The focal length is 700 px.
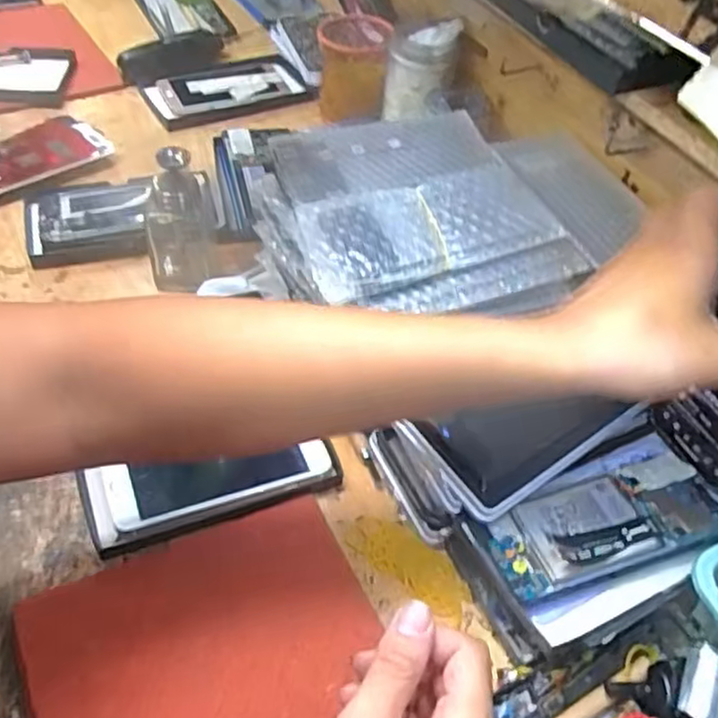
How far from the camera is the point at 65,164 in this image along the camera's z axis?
728 mm

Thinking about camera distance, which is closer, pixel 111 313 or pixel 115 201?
pixel 111 313

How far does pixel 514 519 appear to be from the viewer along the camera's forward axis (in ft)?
1.470

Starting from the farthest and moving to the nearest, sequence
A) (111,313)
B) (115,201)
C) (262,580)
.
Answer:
(115,201)
(262,580)
(111,313)

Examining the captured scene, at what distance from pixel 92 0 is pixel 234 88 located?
0.321 metres

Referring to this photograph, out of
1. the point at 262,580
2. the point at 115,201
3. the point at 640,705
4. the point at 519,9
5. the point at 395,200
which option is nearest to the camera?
the point at 640,705

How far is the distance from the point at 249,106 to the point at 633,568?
2.155 ft

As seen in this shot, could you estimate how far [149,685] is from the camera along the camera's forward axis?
1.314ft

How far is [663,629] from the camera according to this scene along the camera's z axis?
440 mm

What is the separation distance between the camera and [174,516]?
18.60 inches

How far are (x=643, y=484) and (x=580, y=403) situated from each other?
0.068 m

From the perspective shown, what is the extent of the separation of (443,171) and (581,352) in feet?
0.809

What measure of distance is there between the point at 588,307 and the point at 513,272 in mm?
137

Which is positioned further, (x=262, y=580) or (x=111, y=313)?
(x=262, y=580)

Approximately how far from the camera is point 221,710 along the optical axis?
1.296 feet

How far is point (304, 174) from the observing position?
21.24 inches

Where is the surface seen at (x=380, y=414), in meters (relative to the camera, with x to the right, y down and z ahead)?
(0.011, 0.030, 0.367)

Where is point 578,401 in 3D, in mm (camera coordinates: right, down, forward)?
(150, 30, 474)

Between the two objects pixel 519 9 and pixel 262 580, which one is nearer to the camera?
pixel 262 580

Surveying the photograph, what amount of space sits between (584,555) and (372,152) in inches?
13.28

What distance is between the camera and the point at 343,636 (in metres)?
0.436

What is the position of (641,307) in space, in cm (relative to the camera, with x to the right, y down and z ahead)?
(14.2, -2.6, 35.2)

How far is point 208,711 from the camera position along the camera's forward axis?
0.394 metres
